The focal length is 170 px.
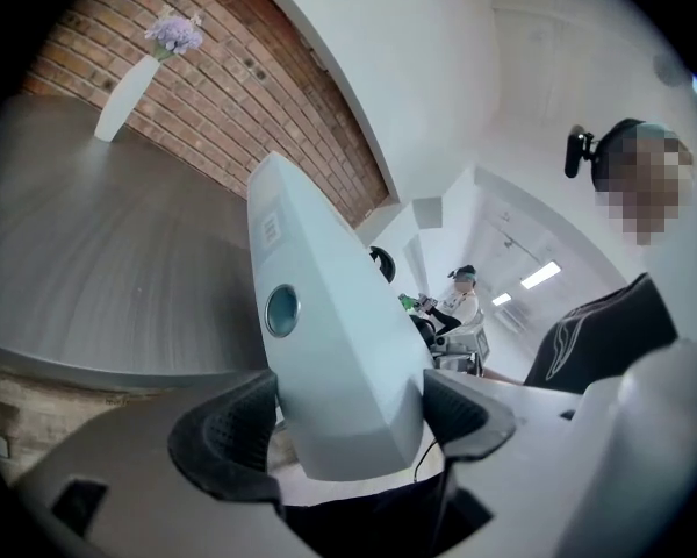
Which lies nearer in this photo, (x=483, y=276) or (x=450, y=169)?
(x=450, y=169)

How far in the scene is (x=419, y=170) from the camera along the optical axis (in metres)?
1.091

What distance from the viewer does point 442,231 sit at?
197.7 centimetres

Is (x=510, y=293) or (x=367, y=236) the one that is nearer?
(x=367, y=236)

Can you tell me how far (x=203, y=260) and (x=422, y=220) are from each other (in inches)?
58.03

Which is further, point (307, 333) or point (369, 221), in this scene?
point (369, 221)

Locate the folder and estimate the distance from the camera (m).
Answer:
[331, 338], 0.091 m

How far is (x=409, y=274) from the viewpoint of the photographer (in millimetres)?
2762

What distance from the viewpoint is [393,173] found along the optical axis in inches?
38.82

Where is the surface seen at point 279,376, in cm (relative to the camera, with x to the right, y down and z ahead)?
(-4.2, 5.9, 9.5)

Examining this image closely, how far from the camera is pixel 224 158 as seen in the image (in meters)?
0.559

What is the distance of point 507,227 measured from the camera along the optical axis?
229.1 centimetres

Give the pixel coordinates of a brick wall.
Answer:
(250,117)

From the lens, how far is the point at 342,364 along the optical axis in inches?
3.30

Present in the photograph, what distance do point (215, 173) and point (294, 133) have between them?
39.0 cm

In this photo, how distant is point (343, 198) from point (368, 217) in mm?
299

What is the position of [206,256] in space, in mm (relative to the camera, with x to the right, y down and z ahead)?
(-364, -60, 380)

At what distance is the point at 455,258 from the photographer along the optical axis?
10.596ft

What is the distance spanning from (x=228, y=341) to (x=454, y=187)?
60.20 inches
